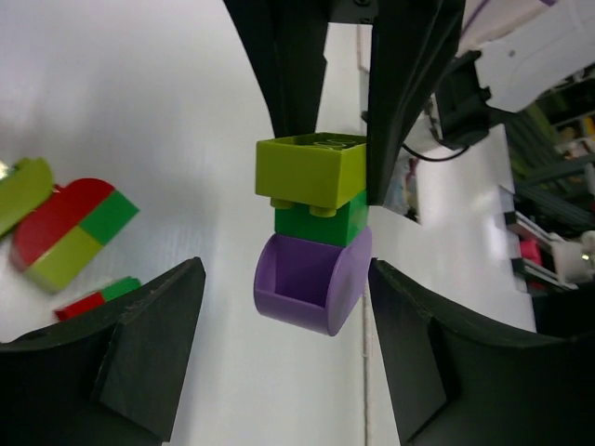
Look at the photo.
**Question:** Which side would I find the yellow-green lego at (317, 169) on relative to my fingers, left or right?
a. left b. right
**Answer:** b

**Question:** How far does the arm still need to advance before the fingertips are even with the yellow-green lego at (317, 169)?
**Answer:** 8 millimeters

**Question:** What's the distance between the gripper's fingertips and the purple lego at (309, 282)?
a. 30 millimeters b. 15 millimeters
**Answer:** b

